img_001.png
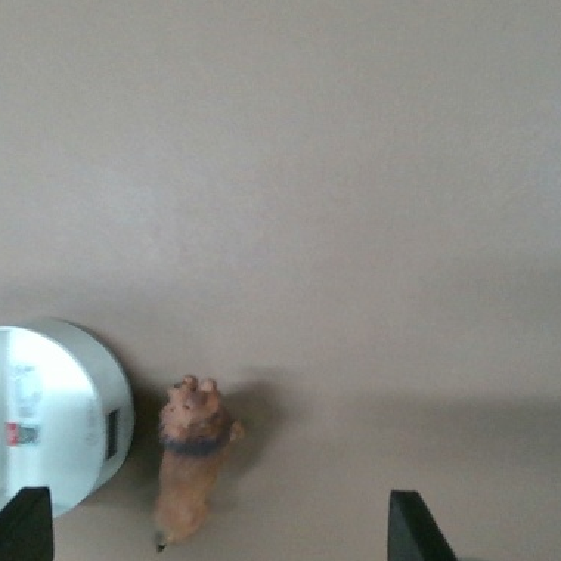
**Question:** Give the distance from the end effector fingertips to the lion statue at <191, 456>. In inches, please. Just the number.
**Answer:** 4.5

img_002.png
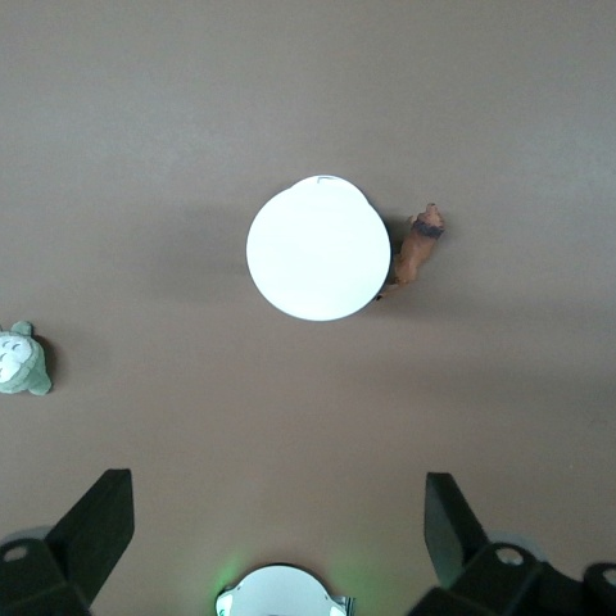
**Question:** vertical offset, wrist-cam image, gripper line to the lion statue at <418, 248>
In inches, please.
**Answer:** 3.9 up

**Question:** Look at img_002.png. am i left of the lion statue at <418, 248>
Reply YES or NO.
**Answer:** YES.

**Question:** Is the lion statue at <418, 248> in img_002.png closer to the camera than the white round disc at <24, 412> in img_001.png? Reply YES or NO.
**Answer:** NO.

